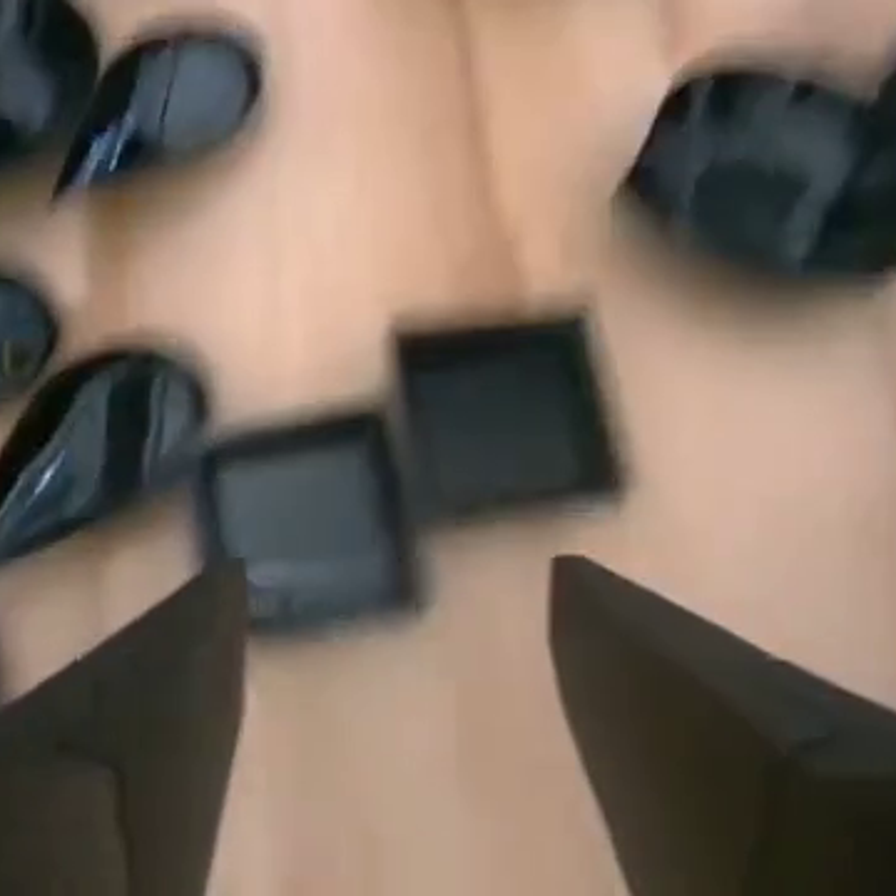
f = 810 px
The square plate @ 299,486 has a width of 5.7 cm.
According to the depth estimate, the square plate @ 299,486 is 23.4 cm from the camera.
